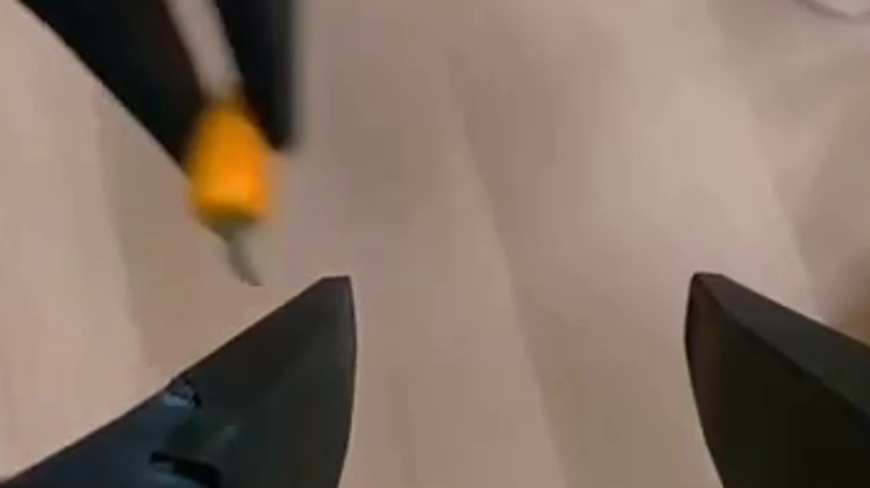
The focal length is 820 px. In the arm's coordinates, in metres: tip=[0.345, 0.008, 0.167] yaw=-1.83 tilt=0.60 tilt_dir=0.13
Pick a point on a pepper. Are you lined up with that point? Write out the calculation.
Pepper: at (233, 163)
Going straight down, the gripper lands at: (601, 325)
Offset right in the picture ≈ -0.056 m
Offset up in the picture ≈ 0.028 m
Picture right, in the arm's axes = (cos(yaw), sin(yaw)) = (cos(-1.83), sin(-1.83)) = (-0.256, -0.967)
Picture up, in the arm's axes = (-sin(yaw), cos(yaw)) = (0.967, -0.256)
Move = offset right × picture right + offset up × picture up = -0.056 × (-0.256, -0.967) + 0.028 × (0.967, -0.256) = (0.041, 0.047) m
Target = tip + move = (0.345, 0.008) + (0.041, 0.047) = (0.386, 0.055) m
Length of the move = √(0.041² + 0.047²) = 0.062 m
Lined up (within 0.02 m)? 0.062 ≥ 0.02, so no
